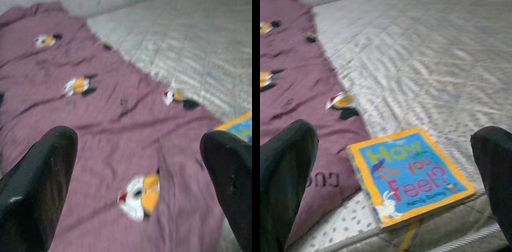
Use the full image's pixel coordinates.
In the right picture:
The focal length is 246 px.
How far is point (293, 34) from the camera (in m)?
0.98
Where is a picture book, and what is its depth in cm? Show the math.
Position in the image: (409, 173)
Edges: (363, 188), (447, 156)
Span in pixels = √((447 − 363)² + (188 − 156)²) = 90 px
Actual span ≈ 16.7 cm
Distance from the camera = focal length × actual span / span in pixels = 246 × 16.7 / 90 = 45.6 cm
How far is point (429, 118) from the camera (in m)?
0.55
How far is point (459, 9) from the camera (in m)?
1.03
